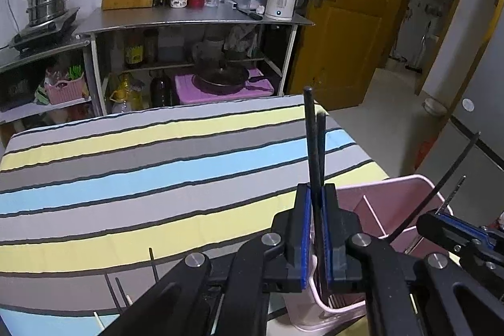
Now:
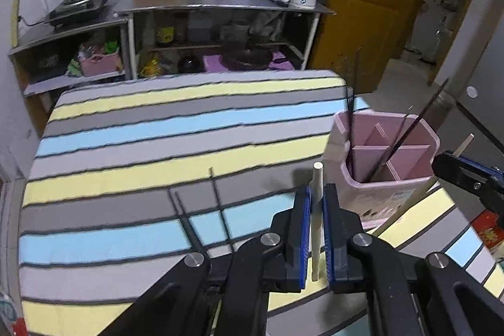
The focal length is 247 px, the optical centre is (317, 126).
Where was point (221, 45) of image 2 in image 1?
[193, 64]
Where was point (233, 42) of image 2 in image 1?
[206, 61]
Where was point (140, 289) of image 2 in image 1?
out of view
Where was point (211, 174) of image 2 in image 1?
[151, 257]
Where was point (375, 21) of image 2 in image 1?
[358, 30]
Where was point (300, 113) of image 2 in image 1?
[266, 160]
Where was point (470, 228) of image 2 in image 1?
hidden
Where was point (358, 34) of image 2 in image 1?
[341, 46]
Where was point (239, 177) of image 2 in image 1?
hidden
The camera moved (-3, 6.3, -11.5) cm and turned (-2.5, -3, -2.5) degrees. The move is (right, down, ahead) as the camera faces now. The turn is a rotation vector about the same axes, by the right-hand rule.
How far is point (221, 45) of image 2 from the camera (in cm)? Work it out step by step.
Same point in image 1: (193, 64)
Lens distortion: too large to triangulate
Depth by eye ≈ 137.2 cm
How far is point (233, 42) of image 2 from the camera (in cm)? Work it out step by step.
Same point in image 1: (206, 61)
Lens distortion: too large to triangulate
Depth by eye ≈ 139.7 cm
